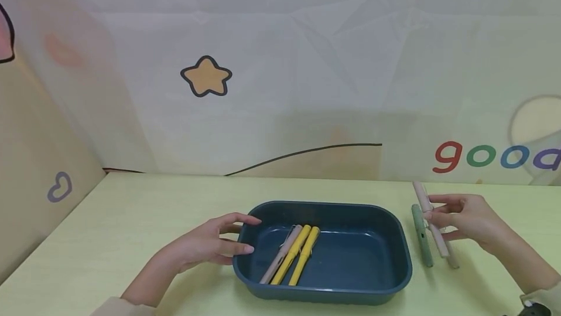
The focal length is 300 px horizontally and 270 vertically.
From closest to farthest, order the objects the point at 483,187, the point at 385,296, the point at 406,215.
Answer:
the point at 385,296
the point at 406,215
the point at 483,187

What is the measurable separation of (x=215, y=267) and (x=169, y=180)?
0.872 ft

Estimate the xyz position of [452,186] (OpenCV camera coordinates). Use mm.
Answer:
(377, 70, 628)

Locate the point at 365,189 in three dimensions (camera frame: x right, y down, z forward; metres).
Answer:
(0.178, 0.073, 0.615)

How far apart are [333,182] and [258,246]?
0.23m

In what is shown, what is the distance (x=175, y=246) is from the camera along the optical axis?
39.6 cm

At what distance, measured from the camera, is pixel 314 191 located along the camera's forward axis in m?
0.62

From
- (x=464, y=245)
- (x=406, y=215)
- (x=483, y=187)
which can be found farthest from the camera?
(x=483, y=187)

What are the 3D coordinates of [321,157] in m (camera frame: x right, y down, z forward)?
(0.087, -0.001, 0.625)

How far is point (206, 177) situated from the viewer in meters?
0.68

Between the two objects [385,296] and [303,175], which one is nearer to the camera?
[385,296]

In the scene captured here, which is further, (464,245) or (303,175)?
(303,175)

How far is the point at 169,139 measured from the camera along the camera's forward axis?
0.62 meters

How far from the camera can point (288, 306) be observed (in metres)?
0.43

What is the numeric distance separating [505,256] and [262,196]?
0.41 m

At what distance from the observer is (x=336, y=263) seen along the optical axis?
18.36 inches

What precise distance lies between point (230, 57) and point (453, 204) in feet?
1.47

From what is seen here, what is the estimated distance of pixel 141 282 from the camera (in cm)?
36.4

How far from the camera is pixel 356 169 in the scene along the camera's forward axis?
627 millimetres

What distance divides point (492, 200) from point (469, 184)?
0.06 m

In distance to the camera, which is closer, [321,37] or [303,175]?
[321,37]

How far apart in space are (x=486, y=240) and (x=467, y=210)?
0.05 m

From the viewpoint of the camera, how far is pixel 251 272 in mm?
463
